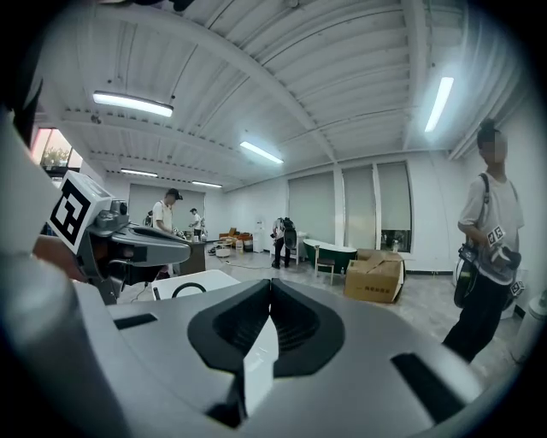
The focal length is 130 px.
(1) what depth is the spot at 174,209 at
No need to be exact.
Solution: 190 in
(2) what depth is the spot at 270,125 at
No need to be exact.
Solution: 84 in
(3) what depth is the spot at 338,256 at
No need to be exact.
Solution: 103 in
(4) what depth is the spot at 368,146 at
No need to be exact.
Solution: 98 in
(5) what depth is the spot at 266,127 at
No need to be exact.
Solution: 88 in
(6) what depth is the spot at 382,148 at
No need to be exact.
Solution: 90 in
